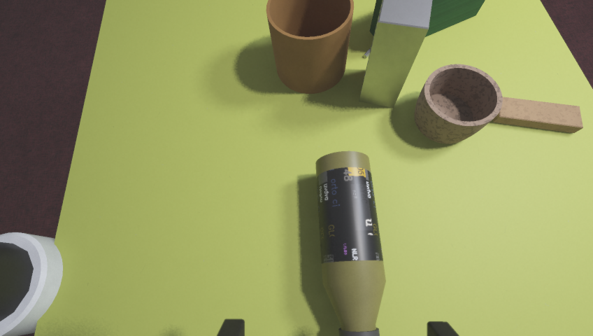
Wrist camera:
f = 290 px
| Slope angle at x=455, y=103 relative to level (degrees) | 0° |
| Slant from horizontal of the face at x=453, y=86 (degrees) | 84° |
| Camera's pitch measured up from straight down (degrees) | 22° |
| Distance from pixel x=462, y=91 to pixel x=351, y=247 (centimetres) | 21.0 centimeters |
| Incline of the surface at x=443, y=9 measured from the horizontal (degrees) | 90° |
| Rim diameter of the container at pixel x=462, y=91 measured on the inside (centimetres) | 6.0 centimeters |
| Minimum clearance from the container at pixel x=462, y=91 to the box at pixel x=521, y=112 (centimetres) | 1.7 centimeters |
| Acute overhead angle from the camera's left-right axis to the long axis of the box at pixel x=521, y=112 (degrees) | 12° |
